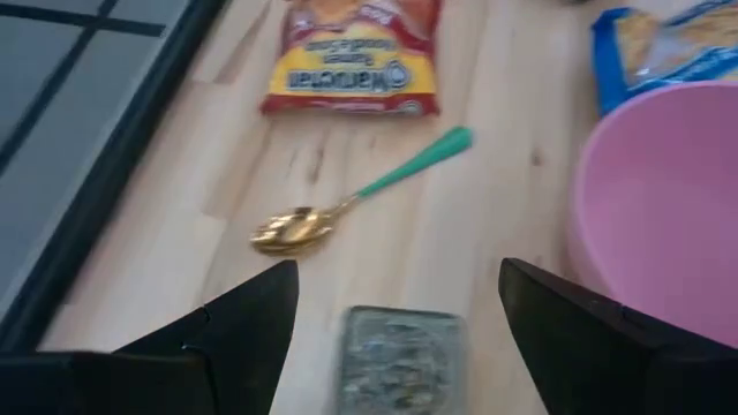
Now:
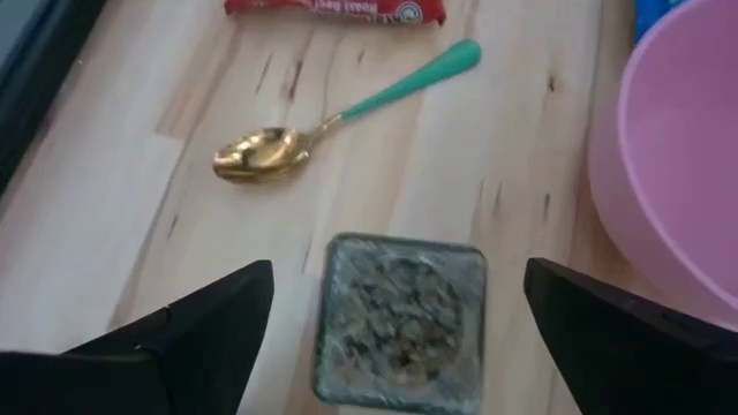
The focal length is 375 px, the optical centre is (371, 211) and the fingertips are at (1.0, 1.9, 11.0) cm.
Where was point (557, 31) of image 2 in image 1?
[539, 114]
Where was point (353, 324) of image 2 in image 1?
[367, 375]
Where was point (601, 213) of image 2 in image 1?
[578, 276]
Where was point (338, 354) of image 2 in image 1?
[357, 398]
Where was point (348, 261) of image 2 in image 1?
[361, 327]
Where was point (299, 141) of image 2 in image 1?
[322, 218]
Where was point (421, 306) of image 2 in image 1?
[418, 361]
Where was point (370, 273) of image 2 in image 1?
[379, 337]
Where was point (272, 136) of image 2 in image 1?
[300, 215]
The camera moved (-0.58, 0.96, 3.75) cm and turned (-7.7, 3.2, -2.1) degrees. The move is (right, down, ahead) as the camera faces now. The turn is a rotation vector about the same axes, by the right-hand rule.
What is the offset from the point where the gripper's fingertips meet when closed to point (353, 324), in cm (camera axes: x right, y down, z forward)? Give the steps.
Match in image 1: (367, 375)
Lens distortion: small
Without the rotation = (367, 375) rotated by (7.7, -3.2, 2.1) degrees = (342, 318)
Disparity in x = 342 − 353 = -11 px
Pixels from centre = 342 − 371 = -29 px
Depth = (focal length × move right − pixels from centre × move ahead) ÷ disparity = (375 × (-0.58) − (-29) × 3.75) ÷ (-11) = (-217.5 − (-108.75)) ÷ (-11) = -108.75 ÷ (-11) = 9.9 cm
Right of the camera = (x − centre x) × depth ÷ focal length = (353 − 371) × 9.9 ÷ 375 = -0.5 cm
Down from the camera = (y − centre y) × depth ÷ focal length = (324 − 211) × 9.9 ÷ 375 = 3.0 cm
Offset = (right, down, depth) − fingertips = (-0.5, 3.0, 9.9) − (1.0, 1.9, 11.0) = (-1.5, 1.1, -1.1) cm
Between the fingers? yes
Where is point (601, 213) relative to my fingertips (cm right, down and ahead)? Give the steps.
Match in image 1: (578, 276)
Lens distortion: small
Without the rotation = (578, 276) rotated by (7.7, -3.2, 2.1) degrees = (547, 231)
Disparity in x = 547 − 601 = -54 px
Pixels from centre = 547 − 371 = 176 px
Depth = (focal length × move right − pixels from centre × move ahead) ÷ disparity = (375 × (-0.58) − 176 × 3.75) ÷ (-54) = (-217.5 − 660) ÷ (-54) = -877.5 ÷ (-54) = 16.2 cm
Right of the camera ≈ 10.1 cm
Down from the camera ≈ 0.1 cm
Offset = (right, down, depth) − fingertips = (10.1, 0.1, 16.2) − (1.0, 1.9, 11.0) = (9.1, -1.8, 5.2) cm
Between the fingers? no
